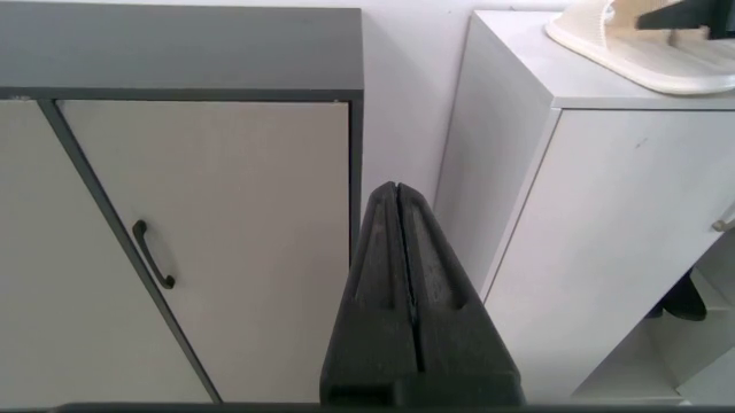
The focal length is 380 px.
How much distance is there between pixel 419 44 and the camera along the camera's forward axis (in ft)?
2.099

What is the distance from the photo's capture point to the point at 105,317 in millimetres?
596

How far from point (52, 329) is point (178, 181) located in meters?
0.437

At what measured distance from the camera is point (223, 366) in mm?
714

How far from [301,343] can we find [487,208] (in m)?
0.387

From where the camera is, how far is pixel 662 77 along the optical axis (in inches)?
14.88

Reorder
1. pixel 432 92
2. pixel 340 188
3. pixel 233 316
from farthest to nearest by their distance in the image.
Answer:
pixel 432 92, pixel 233 316, pixel 340 188

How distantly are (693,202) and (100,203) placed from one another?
0.699 meters

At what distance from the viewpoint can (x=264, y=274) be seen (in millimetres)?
524

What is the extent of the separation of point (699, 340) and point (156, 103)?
3.643ft

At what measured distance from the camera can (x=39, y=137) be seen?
37.6cm

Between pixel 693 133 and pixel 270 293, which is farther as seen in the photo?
pixel 270 293

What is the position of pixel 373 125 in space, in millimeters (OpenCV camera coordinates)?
(16, -168, 744)

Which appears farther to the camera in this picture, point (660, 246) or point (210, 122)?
point (660, 246)

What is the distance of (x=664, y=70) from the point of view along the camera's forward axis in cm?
39.0

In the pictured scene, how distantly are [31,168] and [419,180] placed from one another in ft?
2.117

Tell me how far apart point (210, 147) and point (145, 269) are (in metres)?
0.237

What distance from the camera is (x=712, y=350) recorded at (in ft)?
2.616

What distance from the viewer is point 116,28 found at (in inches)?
18.83

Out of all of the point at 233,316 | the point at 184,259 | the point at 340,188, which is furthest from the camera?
the point at 233,316

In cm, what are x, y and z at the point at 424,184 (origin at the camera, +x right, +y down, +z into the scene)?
(13.0, -6.1, 84.3)

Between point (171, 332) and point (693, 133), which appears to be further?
point (171, 332)

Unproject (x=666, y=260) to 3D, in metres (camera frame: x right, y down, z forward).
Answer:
(0.427, 0.070, 0.533)
